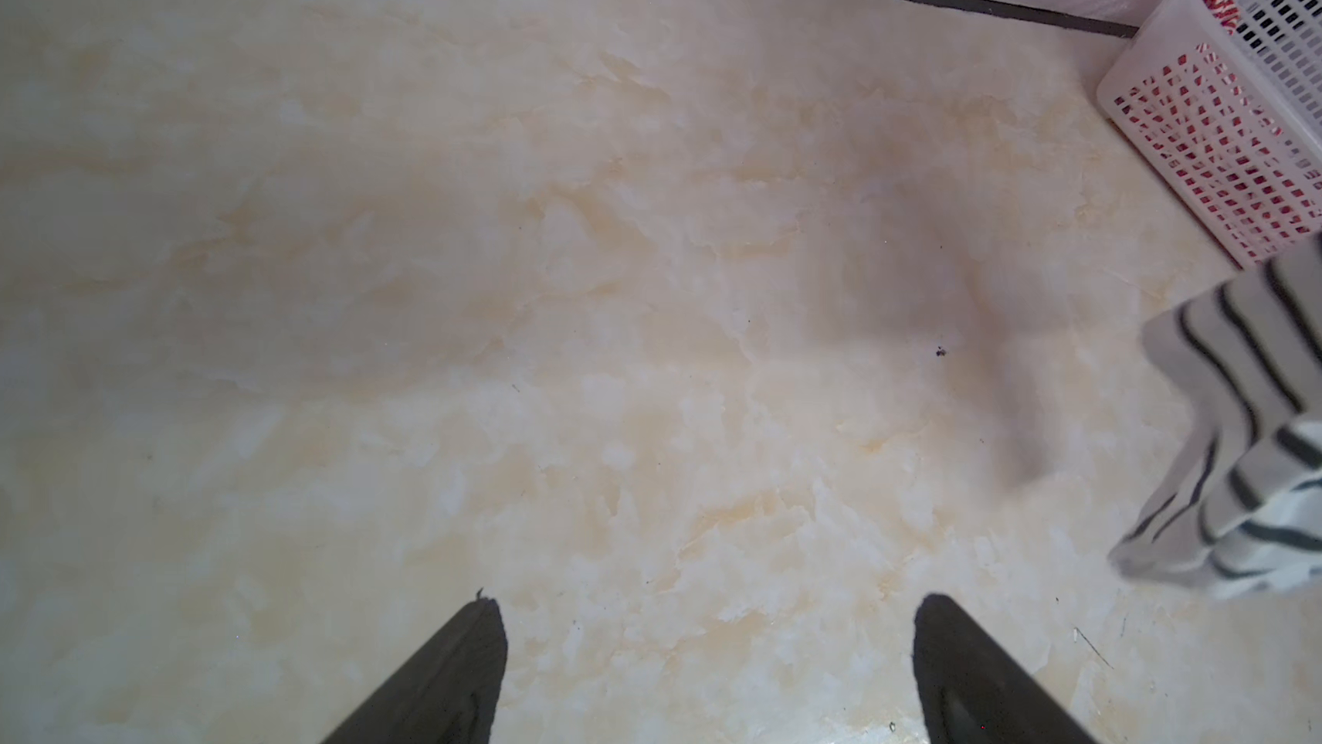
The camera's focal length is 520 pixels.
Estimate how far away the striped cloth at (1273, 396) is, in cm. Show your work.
Actual span ≈ 13.1 cm
Opposite edges: (1273, 258), (1273, 587)
Apparent span = 587 − 258 = 329 px
Distance from the camera = focal length × actual span / apparent span = 520 × 13.1 / 329 = 20.7 cm
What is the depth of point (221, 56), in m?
0.261
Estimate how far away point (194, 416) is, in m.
0.217
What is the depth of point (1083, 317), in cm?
41.1
